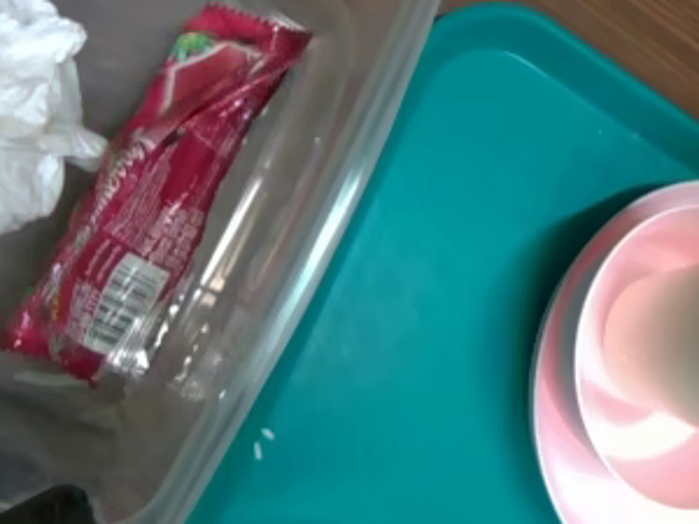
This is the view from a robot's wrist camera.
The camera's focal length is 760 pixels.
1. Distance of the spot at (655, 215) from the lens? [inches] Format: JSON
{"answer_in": 10.6}
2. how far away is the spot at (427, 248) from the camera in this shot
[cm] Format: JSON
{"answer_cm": 30.2}
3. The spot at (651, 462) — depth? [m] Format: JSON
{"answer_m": 0.312}
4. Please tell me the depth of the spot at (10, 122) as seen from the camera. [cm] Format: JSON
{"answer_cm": 23.3}
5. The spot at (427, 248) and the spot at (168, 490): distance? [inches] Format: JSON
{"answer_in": 6.1}
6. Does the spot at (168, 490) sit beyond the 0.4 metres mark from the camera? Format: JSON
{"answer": false}
